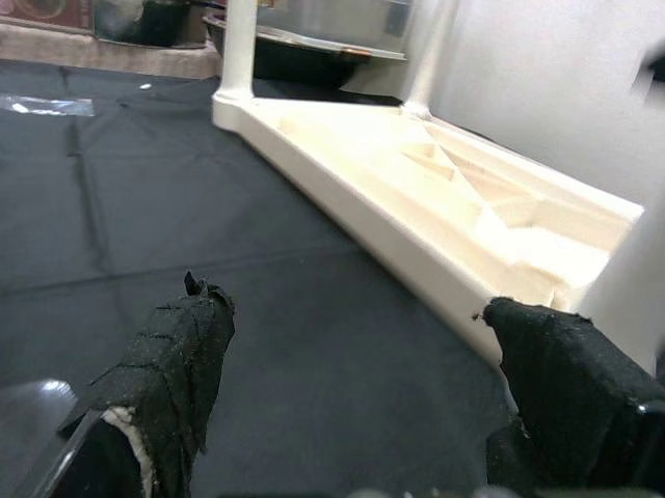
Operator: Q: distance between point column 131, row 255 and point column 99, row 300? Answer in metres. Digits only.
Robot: 0.043
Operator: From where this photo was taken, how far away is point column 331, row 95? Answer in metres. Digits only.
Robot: 0.784
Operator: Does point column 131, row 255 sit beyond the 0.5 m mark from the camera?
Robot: No
